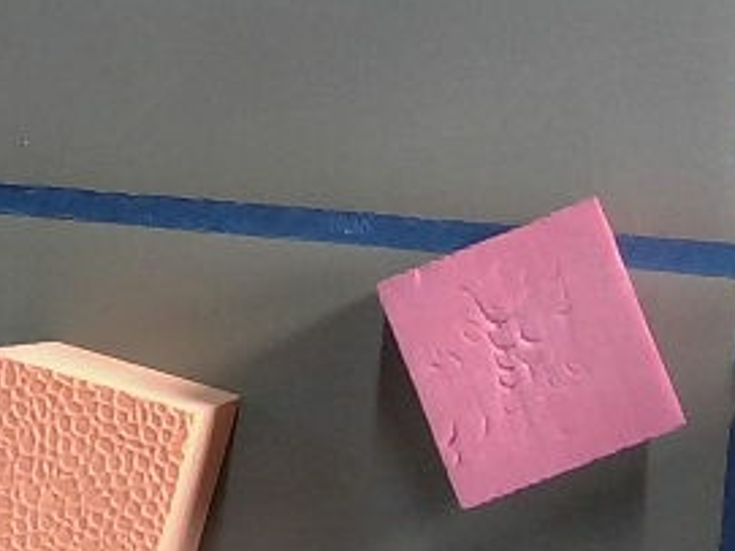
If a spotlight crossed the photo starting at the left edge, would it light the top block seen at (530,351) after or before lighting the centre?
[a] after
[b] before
[a]
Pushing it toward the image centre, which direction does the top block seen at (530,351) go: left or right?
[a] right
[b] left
[b]
